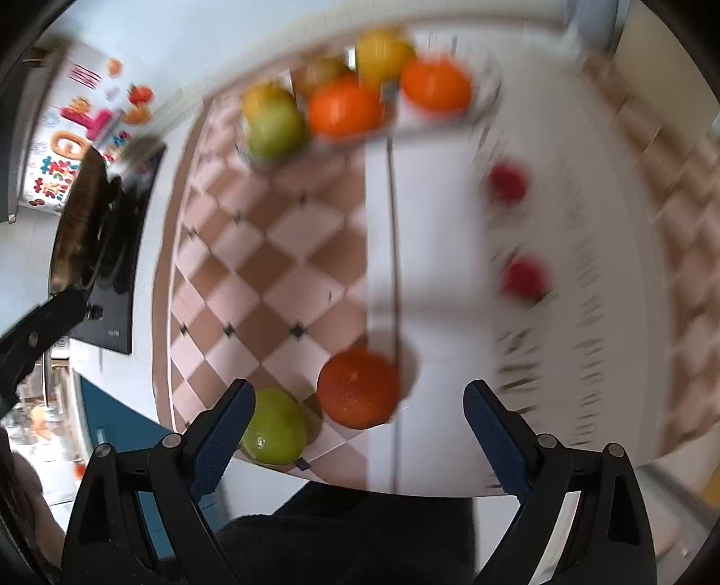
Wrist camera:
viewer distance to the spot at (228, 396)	90 mm
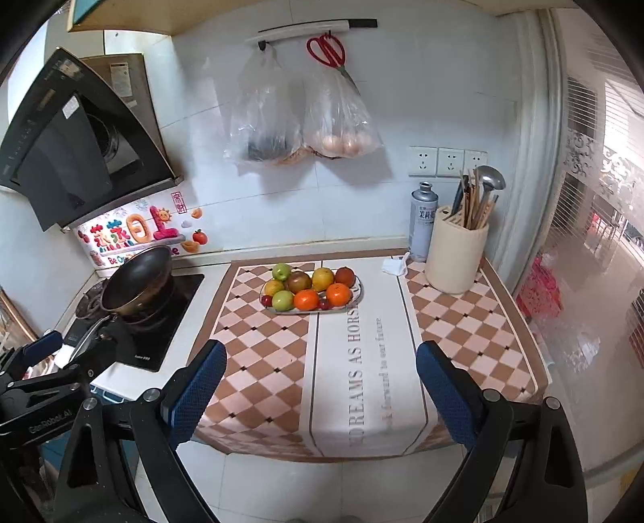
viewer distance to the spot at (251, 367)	532 mm
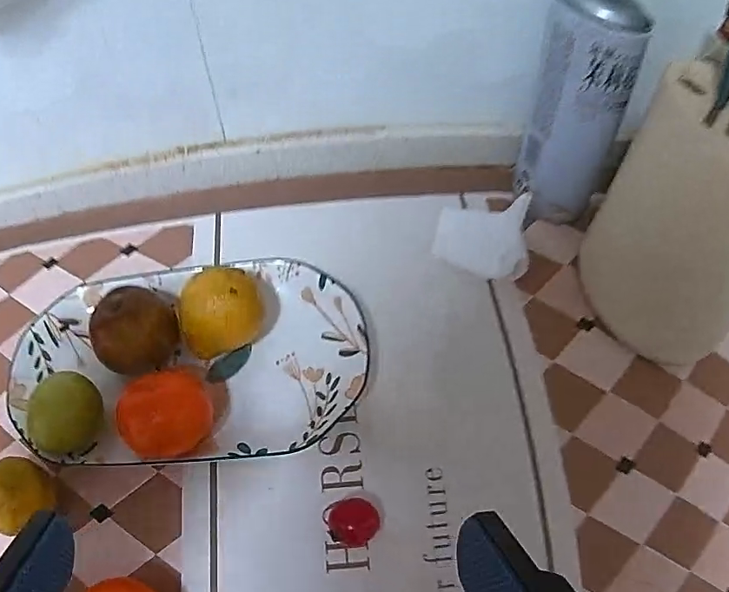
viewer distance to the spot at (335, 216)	480 mm
